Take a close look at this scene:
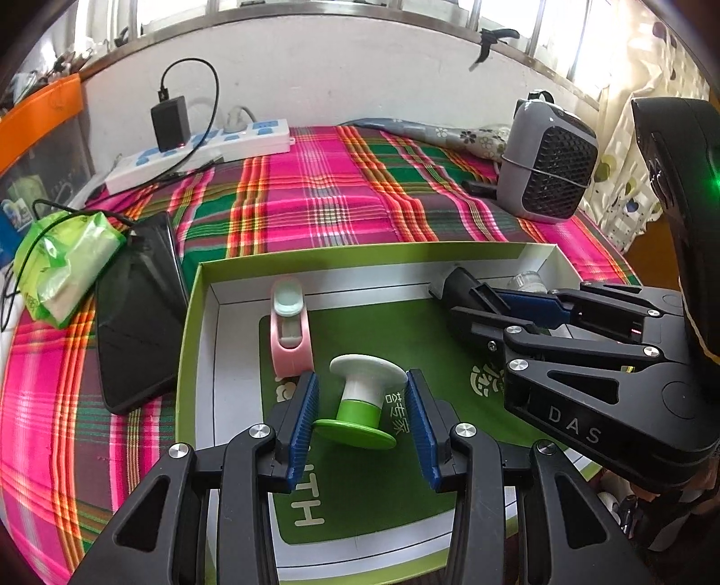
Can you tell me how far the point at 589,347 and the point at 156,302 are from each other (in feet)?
0.71

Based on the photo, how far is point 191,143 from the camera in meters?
0.26

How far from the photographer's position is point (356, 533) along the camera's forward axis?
8.8cm

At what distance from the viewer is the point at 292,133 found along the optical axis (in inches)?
13.08

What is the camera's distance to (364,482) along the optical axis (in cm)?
10.2

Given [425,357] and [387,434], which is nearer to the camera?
[387,434]

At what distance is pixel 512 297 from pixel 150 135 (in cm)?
53.1

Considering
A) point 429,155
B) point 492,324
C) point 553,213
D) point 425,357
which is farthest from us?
point 429,155

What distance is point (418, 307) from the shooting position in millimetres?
162

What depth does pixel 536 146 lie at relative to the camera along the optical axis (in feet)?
0.59

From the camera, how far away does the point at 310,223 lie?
0.659 ft

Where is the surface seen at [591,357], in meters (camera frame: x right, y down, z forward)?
(0.081, 0.018, 0.070)

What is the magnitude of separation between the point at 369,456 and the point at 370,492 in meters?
0.02

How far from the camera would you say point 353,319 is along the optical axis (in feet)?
0.50

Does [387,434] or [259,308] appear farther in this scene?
[259,308]

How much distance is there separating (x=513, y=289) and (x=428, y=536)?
5.86 inches

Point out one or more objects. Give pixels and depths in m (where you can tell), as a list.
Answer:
- green tissue pack (68, 261)
- shallow green-rimmed box (360, 252): 0.142 m
- plaid-covered table (342, 189): 0.239 m
- white power strip (203, 149): 0.247 m
- black block (459, 288): 0.148 m
- dark tablet (135, 315): 0.129 m

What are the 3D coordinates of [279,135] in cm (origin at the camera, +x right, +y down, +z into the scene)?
(-9.2, -19.8, 26.8)
